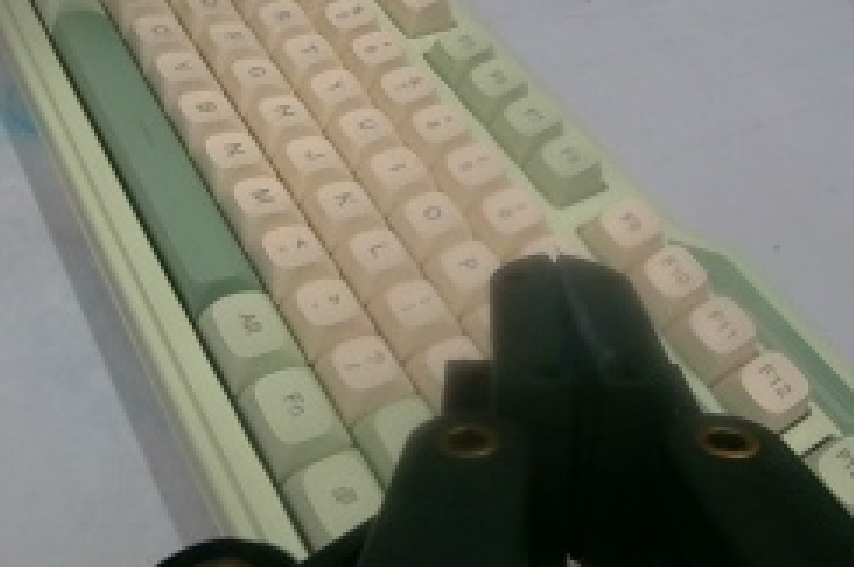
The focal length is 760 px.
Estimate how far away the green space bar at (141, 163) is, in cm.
19.5
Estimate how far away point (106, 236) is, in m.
0.191
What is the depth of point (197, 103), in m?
0.213
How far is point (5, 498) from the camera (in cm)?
16.6
